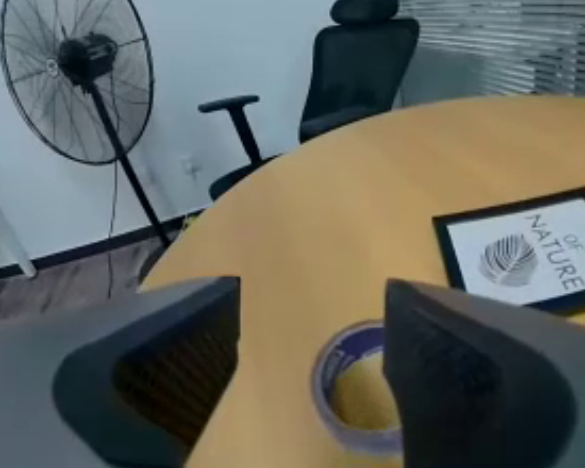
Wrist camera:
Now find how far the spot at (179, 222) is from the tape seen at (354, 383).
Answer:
Estimated: 162 centimeters.
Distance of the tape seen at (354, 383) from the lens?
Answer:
Close to 26 centimeters.
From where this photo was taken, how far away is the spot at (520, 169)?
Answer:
40 centimeters, roughly.
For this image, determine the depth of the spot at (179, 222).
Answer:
Maybe 174 centimeters.
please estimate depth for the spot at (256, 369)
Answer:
It's about 30 centimeters away.
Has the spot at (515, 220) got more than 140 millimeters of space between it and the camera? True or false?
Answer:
true
